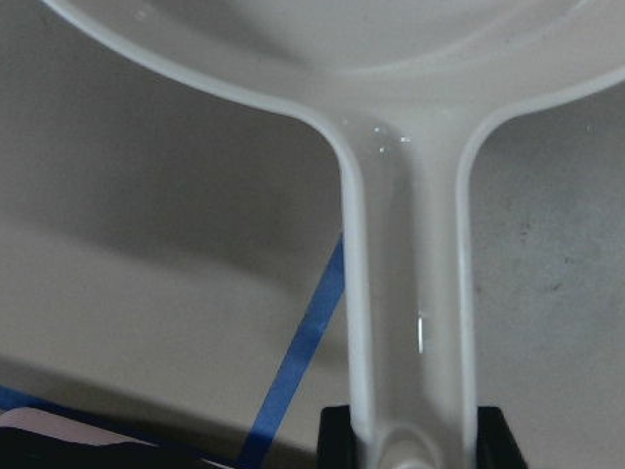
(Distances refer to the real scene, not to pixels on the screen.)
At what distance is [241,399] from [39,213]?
10.1 cm

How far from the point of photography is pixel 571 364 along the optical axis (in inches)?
9.83

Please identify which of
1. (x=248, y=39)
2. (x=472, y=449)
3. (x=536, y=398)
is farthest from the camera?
(x=536, y=398)

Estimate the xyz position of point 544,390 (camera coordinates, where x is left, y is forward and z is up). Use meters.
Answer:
(-0.096, 0.253, -0.064)

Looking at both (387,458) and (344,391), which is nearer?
(387,458)

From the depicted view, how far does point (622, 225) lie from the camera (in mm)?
234

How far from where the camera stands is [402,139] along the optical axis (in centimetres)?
15.0

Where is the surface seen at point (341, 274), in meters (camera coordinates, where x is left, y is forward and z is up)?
(-0.011, 0.235, -0.015)

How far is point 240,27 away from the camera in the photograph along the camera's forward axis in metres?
0.199

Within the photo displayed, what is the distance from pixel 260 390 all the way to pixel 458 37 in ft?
0.493

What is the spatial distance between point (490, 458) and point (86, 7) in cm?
13.9

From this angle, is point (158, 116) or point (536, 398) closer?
point (158, 116)

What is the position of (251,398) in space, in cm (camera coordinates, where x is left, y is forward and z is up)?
(2.4, 24.8, -6.4)

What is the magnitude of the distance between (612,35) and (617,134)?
0.061m

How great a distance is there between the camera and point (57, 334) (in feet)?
0.779

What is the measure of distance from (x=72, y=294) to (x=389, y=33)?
0.145 metres

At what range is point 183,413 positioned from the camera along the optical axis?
9.78 inches

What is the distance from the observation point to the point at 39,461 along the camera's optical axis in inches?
8.48

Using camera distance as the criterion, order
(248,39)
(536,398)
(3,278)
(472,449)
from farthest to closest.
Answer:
1. (536,398)
2. (3,278)
3. (248,39)
4. (472,449)

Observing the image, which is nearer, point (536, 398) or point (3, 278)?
point (3, 278)

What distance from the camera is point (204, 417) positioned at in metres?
0.249

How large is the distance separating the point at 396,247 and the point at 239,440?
0.142 metres

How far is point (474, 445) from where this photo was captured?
0.140m
